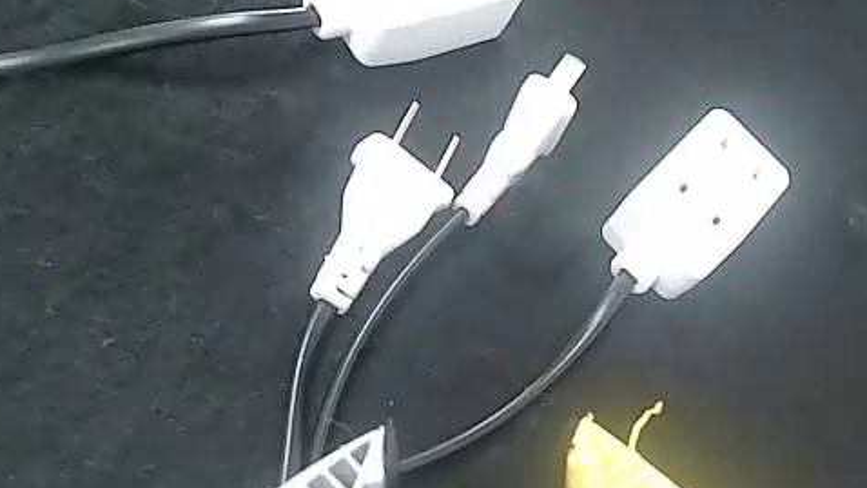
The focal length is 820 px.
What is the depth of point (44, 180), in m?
0.169
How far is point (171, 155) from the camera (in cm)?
18.1
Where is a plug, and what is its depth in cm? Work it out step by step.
Position in the image: (715, 185)
Endpoints: (651, 173), (732, 251)
Size in pixels = √((732 − 651)² + (251 − 173)²) = 112 px
Actual size ≈ 2.9 cm
Depth = focal length × actual size / size in pixels = 820 × 2.9 / 112 = 21.2 cm
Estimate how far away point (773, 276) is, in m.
0.242
